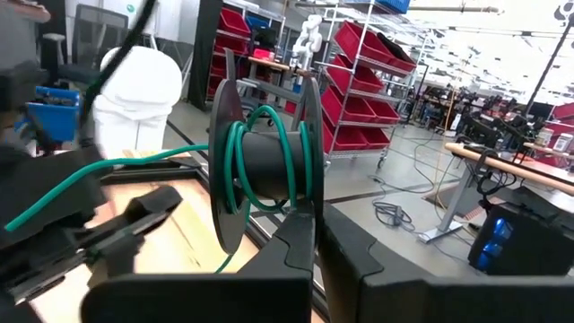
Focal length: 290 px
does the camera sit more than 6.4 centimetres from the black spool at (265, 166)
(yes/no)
yes

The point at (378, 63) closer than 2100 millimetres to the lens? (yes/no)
no

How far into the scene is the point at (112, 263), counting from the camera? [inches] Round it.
Maybe 7 inches.

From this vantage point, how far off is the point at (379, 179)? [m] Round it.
Depth: 3.42 metres.

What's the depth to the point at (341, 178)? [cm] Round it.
316 centimetres or so.

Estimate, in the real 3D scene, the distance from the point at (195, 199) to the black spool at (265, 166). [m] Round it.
It comes to 0.51 metres.

